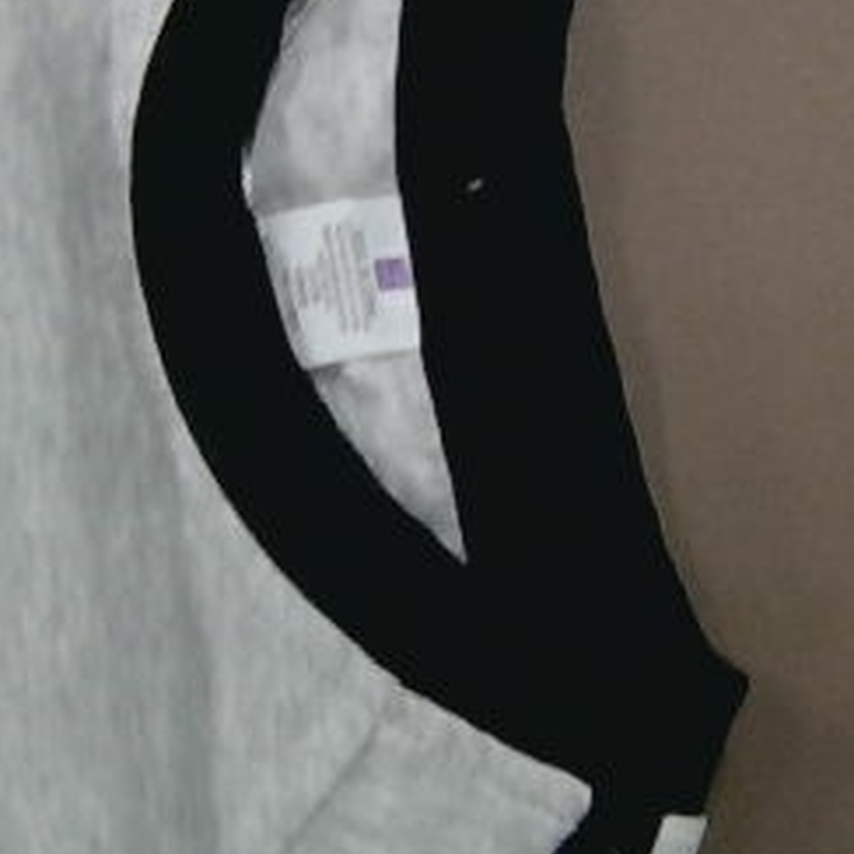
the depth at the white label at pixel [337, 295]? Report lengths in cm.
Its depth is about 25.4 cm.
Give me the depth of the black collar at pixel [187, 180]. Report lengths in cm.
I'd estimate 26.0 cm.
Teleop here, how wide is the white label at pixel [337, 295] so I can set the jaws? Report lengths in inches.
Somewhere near 0.8 in.
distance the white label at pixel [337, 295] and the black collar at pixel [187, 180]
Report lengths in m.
Close to 0.032 m.
